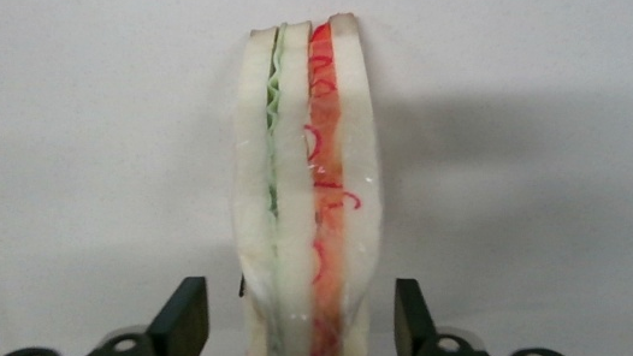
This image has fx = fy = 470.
Input: What is the remaining forward travel for the fingers to reach the cream tray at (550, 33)? Roughly is fine.
Output: Around 5 cm.
Input: sideways + vertical offset from gripper axis to the sandwich
Roughly is fine.
Output: 0 cm right; 3 cm up.
Input: What's the camera depth reading for the sandwich? Roughly is fine.
Output: Around 15 cm.
Input: How much should the hand move up or down, in its own frame, to line up with the cream tray? Roughly is fine.
Output: 9 cm up.
Input: Find the left/right offset of the cream tray relative to the tips of the gripper. Roughly is fine.
Output: 10 cm right.
